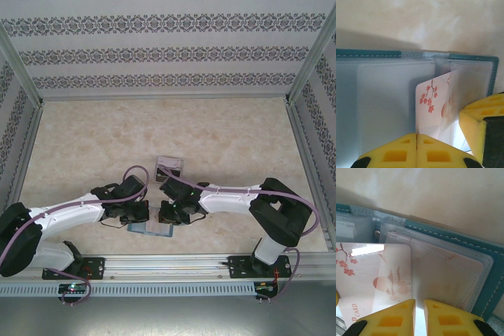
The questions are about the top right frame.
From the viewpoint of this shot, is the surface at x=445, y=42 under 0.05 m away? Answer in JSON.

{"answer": false}

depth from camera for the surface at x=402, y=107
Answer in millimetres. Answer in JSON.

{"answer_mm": 112}

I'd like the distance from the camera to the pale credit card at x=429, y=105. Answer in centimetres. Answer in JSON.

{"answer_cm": 11.0}

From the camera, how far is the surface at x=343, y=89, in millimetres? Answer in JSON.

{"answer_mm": 91}

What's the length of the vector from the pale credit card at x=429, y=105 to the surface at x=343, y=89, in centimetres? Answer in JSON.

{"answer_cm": 5.9}

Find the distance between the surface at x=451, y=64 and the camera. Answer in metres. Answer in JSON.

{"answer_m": 0.123}

